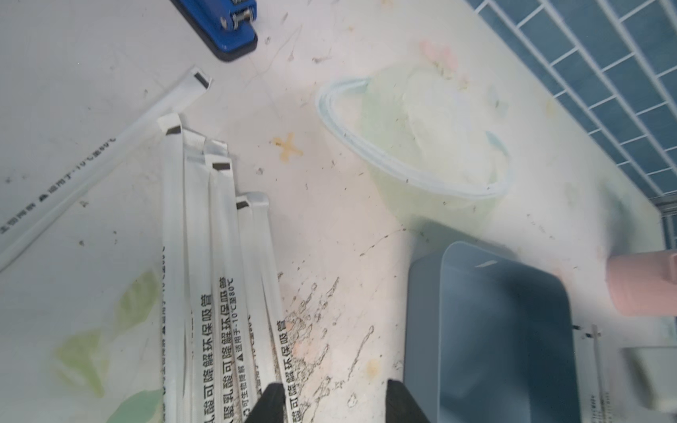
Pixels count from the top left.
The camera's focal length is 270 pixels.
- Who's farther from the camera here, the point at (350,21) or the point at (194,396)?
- the point at (350,21)
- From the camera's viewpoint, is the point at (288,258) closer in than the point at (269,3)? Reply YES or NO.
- YES
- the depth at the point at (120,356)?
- 13.2 cm
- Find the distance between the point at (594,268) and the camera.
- 40.7 cm
